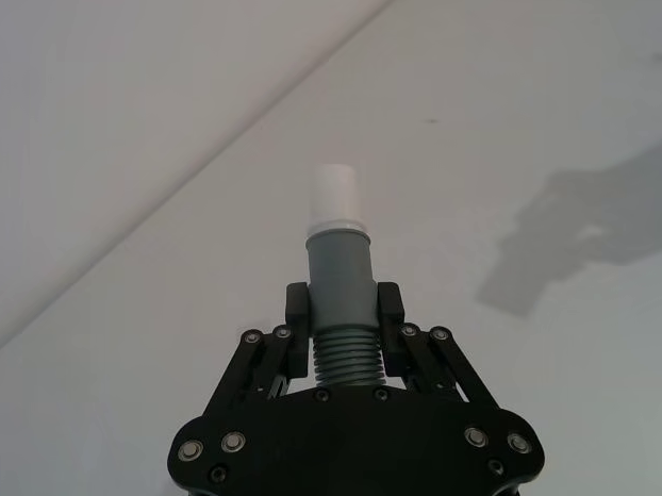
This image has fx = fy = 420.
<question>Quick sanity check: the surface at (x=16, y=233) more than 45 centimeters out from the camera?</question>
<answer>nope</answer>
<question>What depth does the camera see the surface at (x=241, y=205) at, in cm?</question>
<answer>about 32.9 centimeters</answer>
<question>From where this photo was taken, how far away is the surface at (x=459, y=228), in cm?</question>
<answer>about 28.5 centimeters</answer>
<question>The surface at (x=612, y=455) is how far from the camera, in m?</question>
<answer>about 0.198 meters</answer>
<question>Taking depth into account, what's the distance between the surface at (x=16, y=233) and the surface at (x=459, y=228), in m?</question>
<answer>about 0.292 meters</answer>
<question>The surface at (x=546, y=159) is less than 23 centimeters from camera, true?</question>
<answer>nope</answer>
